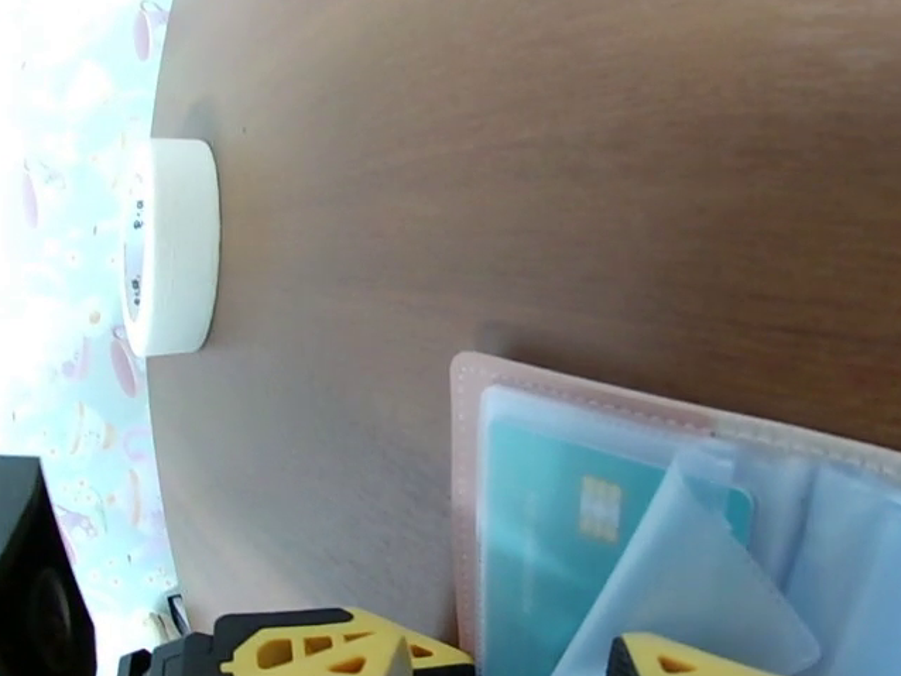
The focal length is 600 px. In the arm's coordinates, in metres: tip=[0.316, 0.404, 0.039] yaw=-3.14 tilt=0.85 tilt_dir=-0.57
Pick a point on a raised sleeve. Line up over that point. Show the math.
Raised sleeve: at (682, 569)
Where the gripper would land: (623, 595)
Gap right in the image ≈ 0.012 m
Gap up in the image ≈ 0.008 m
Image right, in the arm's axes = (cos(yaw), sin(yaw)) = (cos(-3.14), sin(-3.14)) = (-1.000, -0.002)
Image up, in the arm's axes = (-sin(yaw), cos(yaw)) = (0.002, -1.000)
Move = gap right × image right + gap up × image up = 0.012 × (-1.000, -0.002) + 0.008 × (0.002, -1.000) = (-0.012, -0.008) m
Target = tip + move = (0.316, 0.404) + (-0.012, -0.008) = (0.304, 0.396) m
Length of the move = √((-0.012)² + (-0.008)²) = 0.014 m
Lined up to begin with (within 0.02 m)? 0.014 < 0.02, so yes
